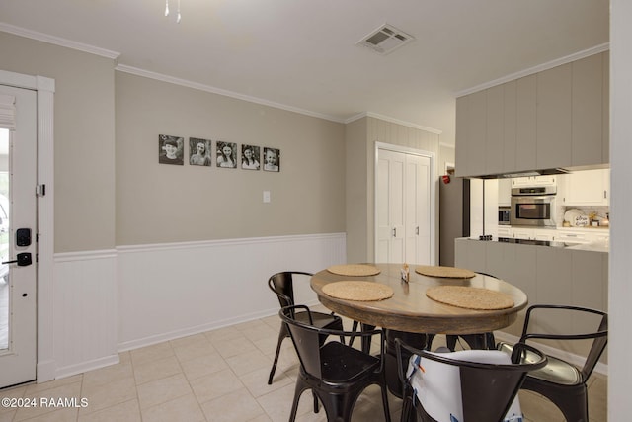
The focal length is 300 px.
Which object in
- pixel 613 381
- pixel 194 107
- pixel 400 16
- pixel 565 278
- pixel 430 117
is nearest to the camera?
pixel 613 381

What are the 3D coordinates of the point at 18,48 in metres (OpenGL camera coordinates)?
(-2.13, 1.16, -2.16)

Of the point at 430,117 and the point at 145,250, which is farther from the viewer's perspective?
the point at 430,117

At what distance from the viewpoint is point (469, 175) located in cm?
326

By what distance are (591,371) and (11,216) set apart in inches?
142

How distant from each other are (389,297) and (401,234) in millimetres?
2816

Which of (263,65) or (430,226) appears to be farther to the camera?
(430,226)

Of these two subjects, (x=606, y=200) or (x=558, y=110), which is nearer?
(x=558, y=110)

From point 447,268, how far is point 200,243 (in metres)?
2.36

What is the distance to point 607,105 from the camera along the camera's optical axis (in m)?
2.32

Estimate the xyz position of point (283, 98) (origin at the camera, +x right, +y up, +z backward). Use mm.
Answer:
(-371, 1302, -3494)

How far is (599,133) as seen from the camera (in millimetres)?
2375

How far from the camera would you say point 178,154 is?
9.79 ft

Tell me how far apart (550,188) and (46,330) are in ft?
19.9

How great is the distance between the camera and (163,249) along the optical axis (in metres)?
2.92

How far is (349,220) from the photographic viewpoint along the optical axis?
13.9ft

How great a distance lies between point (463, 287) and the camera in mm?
1824

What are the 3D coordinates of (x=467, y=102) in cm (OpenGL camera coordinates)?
(163, 117, -324)

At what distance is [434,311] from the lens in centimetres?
143

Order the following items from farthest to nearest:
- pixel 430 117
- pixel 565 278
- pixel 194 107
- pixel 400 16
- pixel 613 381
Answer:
1. pixel 430 117
2. pixel 194 107
3. pixel 565 278
4. pixel 400 16
5. pixel 613 381

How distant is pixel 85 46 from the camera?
2350mm

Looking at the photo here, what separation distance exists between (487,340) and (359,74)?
2457mm

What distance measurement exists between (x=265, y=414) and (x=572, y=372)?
1.72 m
